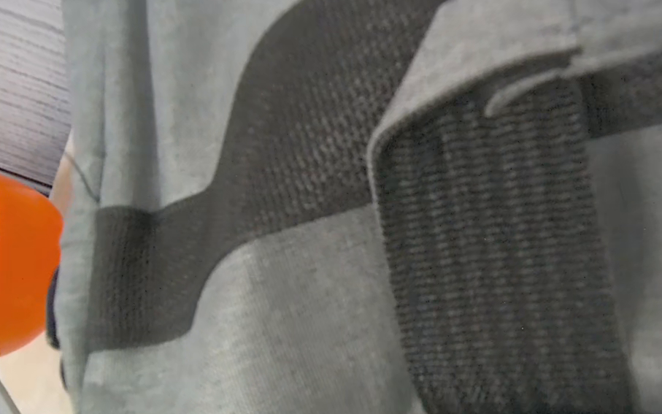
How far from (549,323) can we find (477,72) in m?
0.036

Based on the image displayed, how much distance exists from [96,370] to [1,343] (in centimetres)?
21.6

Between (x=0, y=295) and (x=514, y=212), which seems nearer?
(x=514, y=212)

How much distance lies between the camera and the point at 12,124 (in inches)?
15.87

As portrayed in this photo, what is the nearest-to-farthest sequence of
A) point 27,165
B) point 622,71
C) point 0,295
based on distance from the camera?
point 622,71
point 0,295
point 27,165

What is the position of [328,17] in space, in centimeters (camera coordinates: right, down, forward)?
(0.0, -3.0, 8.7)

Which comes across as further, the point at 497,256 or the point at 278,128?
the point at 278,128

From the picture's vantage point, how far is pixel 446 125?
0.233 feet

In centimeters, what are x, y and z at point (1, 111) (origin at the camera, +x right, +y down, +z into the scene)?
(-22.5, -6.2, 39.9)

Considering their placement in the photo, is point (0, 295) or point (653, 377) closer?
point (653, 377)

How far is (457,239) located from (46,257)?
1.006 feet

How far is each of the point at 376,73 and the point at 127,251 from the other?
0.091 meters

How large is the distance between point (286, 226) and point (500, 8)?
0.058 metres

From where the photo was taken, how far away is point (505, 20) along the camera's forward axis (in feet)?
0.211

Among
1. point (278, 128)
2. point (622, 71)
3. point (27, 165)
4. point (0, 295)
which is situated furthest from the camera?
point (27, 165)

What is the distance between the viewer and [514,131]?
6.6 centimetres

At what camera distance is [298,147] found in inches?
3.72

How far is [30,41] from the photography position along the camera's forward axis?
1.299 ft

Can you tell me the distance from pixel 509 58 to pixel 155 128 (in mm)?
102

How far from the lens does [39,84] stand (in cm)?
40.4

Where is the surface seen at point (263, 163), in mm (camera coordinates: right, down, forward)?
(-12, -8, 101)

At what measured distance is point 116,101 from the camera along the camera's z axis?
0.143 meters

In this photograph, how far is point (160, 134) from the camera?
0.138m
